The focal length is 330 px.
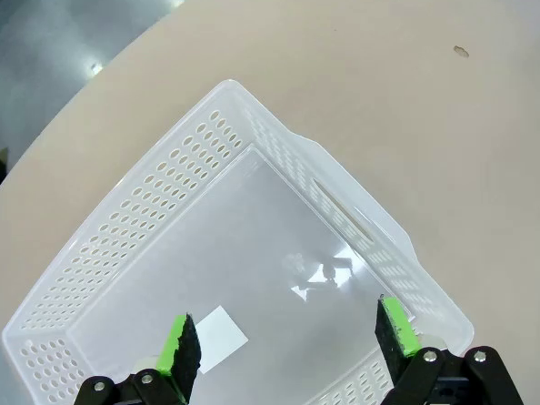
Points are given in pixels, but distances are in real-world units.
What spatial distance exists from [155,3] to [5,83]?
977 mm

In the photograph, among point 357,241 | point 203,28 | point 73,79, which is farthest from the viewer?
point 73,79

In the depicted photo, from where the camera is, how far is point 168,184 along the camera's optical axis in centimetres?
22.3

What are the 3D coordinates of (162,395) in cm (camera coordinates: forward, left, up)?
(8.1, 3.1, -5.6)

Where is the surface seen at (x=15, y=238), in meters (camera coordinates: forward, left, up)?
(0.262, 0.258, -0.035)

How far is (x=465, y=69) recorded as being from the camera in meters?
0.278

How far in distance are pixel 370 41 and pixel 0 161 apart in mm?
1701

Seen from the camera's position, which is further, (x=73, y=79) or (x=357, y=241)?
(x=73, y=79)

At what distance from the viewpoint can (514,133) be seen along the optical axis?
0.858 feet

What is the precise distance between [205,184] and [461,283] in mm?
224

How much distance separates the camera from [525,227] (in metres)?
0.242

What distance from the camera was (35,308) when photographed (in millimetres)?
197

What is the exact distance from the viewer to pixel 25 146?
1230 millimetres

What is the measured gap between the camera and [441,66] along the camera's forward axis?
0.279 metres

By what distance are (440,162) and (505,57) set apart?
17.8 centimetres

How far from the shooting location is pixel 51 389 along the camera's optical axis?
0.626 feet

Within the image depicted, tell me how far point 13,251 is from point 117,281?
0.443ft

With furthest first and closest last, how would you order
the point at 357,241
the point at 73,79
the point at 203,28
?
the point at 73,79 > the point at 203,28 > the point at 357,241

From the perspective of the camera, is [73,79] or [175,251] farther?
[73,79]

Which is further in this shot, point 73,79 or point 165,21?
point 73,79

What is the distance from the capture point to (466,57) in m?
0.281

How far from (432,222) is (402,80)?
13.3cm

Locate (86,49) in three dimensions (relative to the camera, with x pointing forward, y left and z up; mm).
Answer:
(1325, 892, 757)
